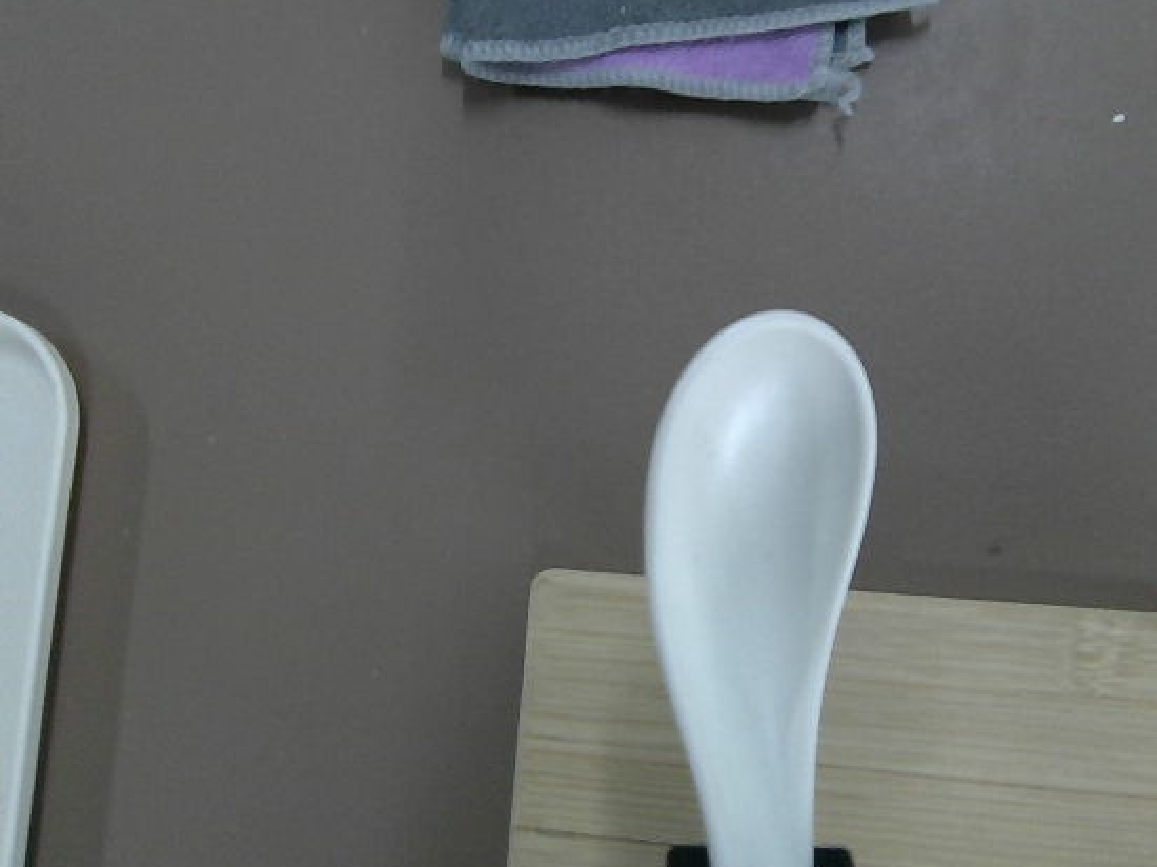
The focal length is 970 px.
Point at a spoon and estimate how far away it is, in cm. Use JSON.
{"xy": [760, 487], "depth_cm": 15.1}
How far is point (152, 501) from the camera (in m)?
0.31
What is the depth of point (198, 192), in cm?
32.3
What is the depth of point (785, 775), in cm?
13.9
